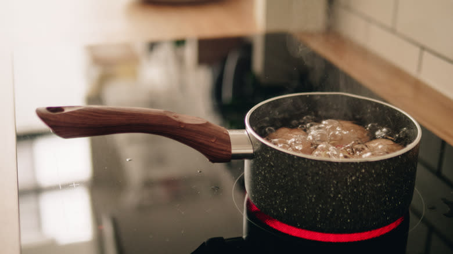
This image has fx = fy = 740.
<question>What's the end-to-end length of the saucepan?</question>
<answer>Approx. 33.7 cm.</answer>
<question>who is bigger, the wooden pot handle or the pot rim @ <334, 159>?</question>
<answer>The wooden pot handle.</answer>
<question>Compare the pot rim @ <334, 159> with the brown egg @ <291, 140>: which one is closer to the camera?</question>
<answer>The pot rim.</answer>
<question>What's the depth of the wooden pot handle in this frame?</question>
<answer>Approx. 66.7 cm.</answer>
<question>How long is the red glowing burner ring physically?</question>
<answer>Approx. 13.3 cm.</answer>
